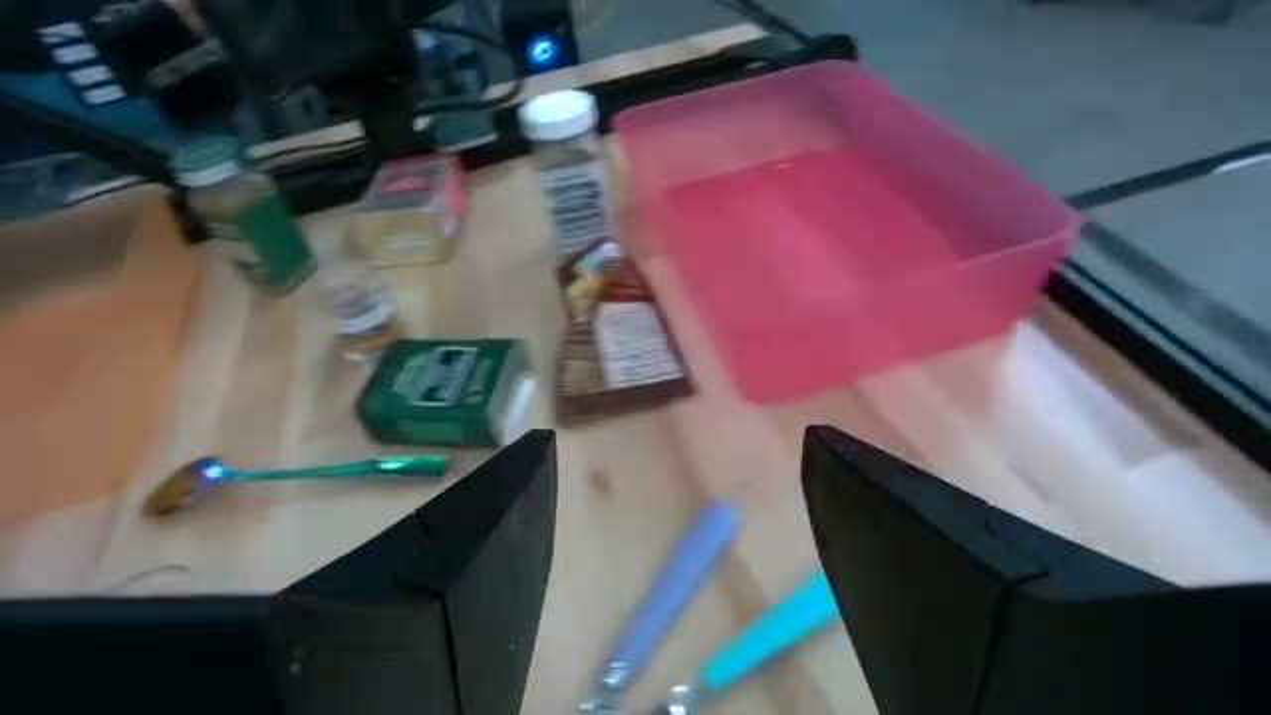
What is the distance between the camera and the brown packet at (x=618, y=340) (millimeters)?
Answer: 395 millimeters
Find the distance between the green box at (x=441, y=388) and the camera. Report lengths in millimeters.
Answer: 353 millimeters
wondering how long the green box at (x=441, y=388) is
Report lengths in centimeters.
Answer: 9.3 centimeters
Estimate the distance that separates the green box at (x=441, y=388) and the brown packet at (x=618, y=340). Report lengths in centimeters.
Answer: 10.7 centimeters
